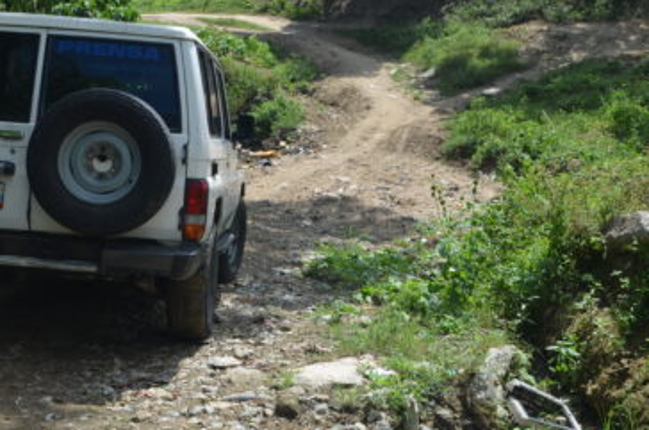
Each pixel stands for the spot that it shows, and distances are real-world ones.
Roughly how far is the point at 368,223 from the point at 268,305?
4.39 m

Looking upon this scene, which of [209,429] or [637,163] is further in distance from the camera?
[637,163]

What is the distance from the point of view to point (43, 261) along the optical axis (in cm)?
593

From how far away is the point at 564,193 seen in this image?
9.18 meters

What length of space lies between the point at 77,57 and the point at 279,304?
308 centimetres

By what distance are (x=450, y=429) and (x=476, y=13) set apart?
26489 mm

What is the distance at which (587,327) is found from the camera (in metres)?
7.45

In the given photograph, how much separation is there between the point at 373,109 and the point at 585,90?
4575mm

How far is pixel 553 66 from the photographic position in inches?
951

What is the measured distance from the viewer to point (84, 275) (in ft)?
19.6

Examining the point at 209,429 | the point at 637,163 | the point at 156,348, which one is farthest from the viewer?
the point at 637,163

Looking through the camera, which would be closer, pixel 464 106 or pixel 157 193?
pixel 157 193

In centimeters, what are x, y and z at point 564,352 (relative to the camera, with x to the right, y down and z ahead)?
(180, 103, 723)

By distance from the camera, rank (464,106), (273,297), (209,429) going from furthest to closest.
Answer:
(464,106), (273,297), (209,429)

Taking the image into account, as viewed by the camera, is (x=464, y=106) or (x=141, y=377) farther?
(x=464, y=106)

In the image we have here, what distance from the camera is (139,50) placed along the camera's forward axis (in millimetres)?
6196

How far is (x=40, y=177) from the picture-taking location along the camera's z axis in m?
5.78

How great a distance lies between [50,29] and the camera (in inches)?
241

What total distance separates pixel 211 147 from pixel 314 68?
19.2 meters

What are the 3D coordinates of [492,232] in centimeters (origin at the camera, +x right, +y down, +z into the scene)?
(176, 18, 1001)

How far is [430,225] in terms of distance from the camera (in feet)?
38.4

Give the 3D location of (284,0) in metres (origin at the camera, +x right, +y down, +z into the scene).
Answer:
(-1.64, -8.79, 39.48)

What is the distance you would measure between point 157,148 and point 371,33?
27.1 m
